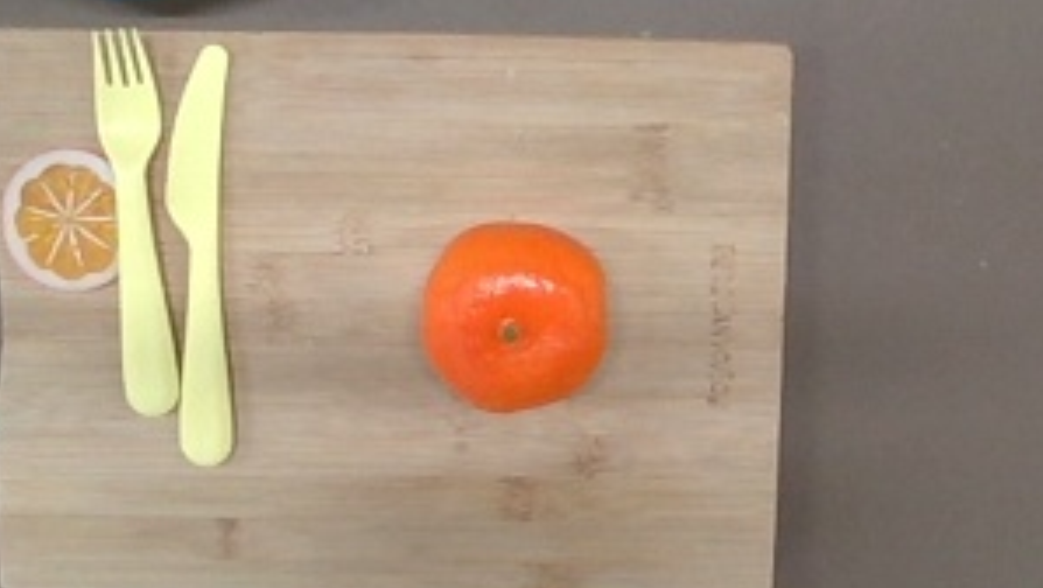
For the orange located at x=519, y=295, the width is 69 millimetres.
